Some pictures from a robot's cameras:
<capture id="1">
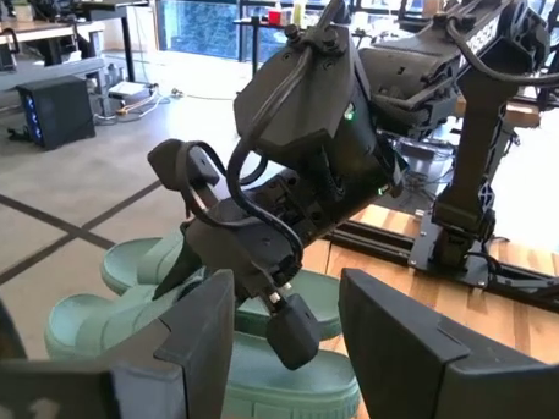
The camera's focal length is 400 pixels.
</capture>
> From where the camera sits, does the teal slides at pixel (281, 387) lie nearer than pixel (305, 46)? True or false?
false
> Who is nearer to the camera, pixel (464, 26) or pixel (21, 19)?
pixel (464, 26)
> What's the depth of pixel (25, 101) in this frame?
3.04 meters
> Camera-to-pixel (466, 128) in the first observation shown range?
0.54 meters
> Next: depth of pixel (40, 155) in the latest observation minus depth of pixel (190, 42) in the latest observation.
-2.32 meters
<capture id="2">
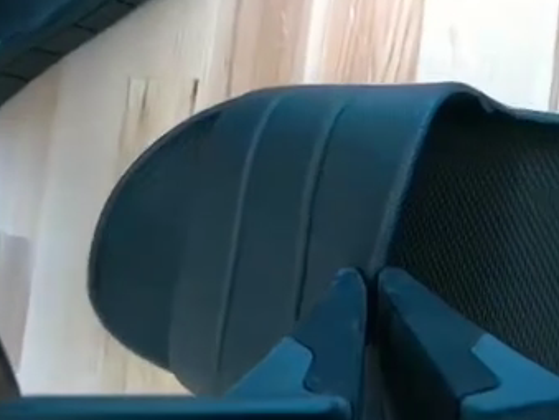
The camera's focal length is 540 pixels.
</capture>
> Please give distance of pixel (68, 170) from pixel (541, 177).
0.21 meters
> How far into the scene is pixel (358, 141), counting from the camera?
0.13 meters
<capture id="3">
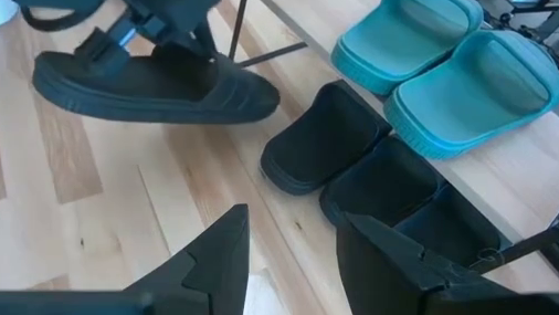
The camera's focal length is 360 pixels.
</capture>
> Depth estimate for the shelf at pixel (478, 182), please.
0.33 meters
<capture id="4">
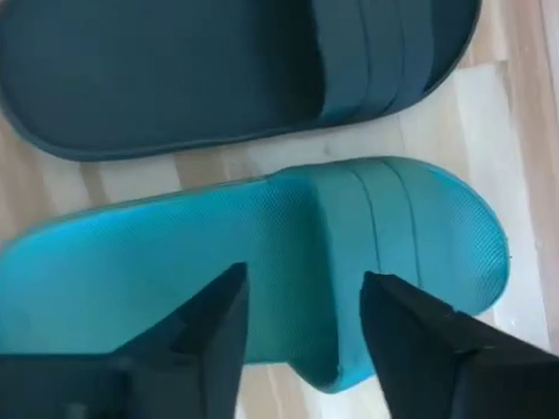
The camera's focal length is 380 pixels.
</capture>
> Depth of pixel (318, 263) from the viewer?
0.17 meters
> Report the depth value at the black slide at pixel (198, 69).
0.17 meters
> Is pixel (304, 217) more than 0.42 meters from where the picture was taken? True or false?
false
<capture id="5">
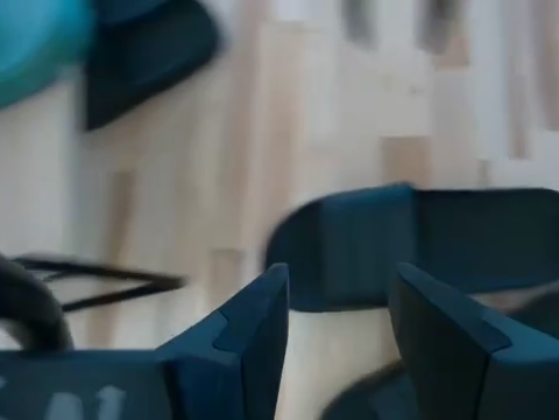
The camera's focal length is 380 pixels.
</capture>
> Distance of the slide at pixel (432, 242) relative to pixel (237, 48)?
0.30 meters
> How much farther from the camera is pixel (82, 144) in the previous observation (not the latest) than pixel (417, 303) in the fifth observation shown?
0.08 meters
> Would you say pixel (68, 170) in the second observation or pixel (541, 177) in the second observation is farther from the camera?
pixel (68, 170) in the second observation
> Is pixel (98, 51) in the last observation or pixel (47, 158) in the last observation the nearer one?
pixel (47, 158) in the last observation
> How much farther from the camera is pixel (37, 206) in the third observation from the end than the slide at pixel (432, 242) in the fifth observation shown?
0.05 meters
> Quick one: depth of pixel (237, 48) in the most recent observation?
0.44 meters
